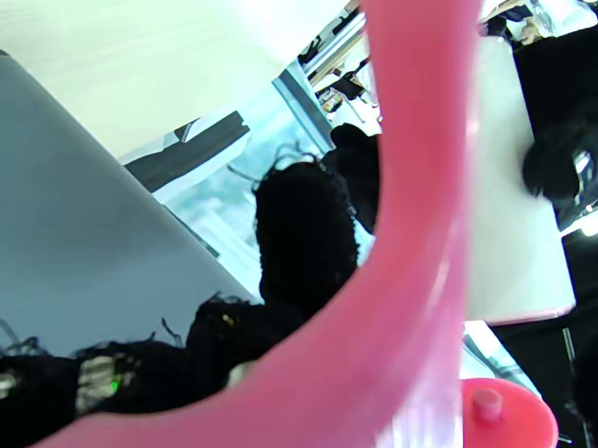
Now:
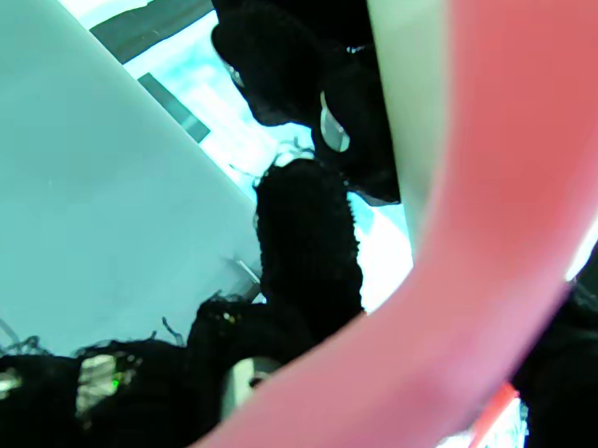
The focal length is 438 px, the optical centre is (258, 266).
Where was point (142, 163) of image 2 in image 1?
[184, 290]
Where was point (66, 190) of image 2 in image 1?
[119, 316]
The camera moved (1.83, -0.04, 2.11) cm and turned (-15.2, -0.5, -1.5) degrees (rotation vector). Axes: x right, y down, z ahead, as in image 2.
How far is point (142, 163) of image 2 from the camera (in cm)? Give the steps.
Match in image 1: (184, 290)
Lens distortion: small
Corrected for the turn = (184, 290) rotated by (15.2, 0.5, 1.5) degrees = (187, 170)
Disparity in x = 187 - 142 = 45 px
Pixels from centre = 187 - 258 = -71 px
Depth = (focal length × move right - pixels from centre × move ahead) / disparity = (438 × 1.83 - (-71) × 2.11) / 45 = (801.54 - (-149.81)) / 45 = 951.35 / 45 = 21.1 cm
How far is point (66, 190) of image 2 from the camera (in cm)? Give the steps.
Match in image 1: (119, 316)
Lens distortion: small
Corrected for the turn = (119, 316) rotated by (15.2, 0.5, 1.5) degrees = (123, 195)
Disparity in x = 123 - 66 = 57 px
Pixels from centre = 123 - 258 = -135 px
Depth = (focal length × move right - pixels from centre × move ahead) / disparity = (438 × 1.83 - (-135) × 2.11) / 57 = (801.54 - (-284.85)) / 57 = 1086.39 / 57 = 19.1 cm
